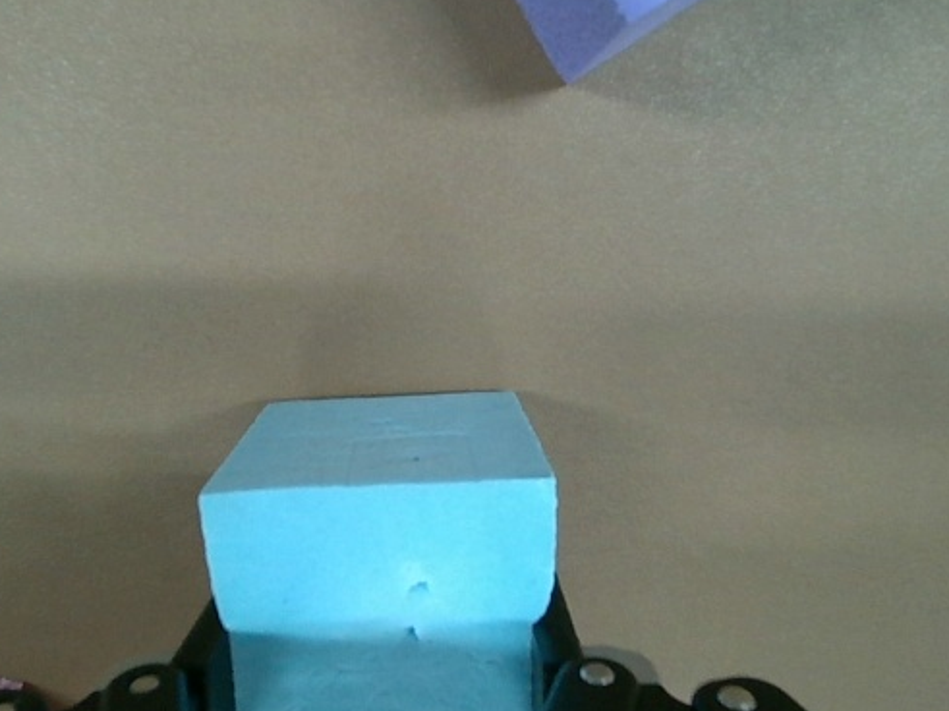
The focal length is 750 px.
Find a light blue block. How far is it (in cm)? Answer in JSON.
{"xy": [381, 528], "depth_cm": 12.1}
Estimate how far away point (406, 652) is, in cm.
12.5
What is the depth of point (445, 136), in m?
0.176
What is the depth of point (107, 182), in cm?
17.9
